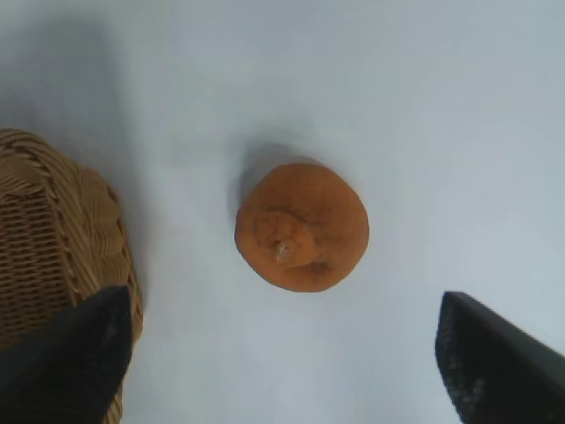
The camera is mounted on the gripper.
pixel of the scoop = Not visible.
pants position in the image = Not visible.
point 313,122 depth from viewpoint (cm) = 30.4
orange position in the image = 301,226
straight-line distance point 339,382 to point 435,278 (cm) = 9.8
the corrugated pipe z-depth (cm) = Not in frame.
